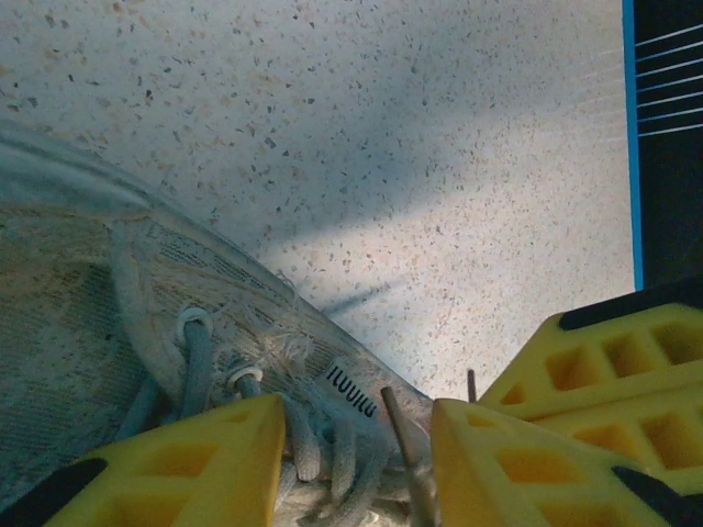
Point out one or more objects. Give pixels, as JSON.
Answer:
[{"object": "bunched laces", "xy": [328, 467]}]

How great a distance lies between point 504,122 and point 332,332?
226mm

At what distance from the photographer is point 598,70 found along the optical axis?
417 mm

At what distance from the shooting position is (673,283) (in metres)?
0.103

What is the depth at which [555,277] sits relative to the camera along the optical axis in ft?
1.160

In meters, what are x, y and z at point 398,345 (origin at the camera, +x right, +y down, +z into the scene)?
(0.024, 0.042, 0.216)

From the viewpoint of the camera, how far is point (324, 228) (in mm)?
181

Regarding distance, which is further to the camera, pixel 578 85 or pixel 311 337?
pixel 578 85

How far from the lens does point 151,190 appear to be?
0.133 m

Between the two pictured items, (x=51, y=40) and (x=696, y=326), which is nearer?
(x=696, y=326)

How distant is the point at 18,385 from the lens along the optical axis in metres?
0.082

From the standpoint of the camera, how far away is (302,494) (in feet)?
0.325

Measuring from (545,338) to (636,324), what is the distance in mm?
20

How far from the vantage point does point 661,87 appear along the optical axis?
20.63 inches

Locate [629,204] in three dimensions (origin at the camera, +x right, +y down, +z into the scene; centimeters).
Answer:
(33.1, -6.9, 50.4)

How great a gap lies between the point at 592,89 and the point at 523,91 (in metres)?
0.155

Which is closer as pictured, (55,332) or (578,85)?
(55,332)

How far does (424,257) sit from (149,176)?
0.469 feet
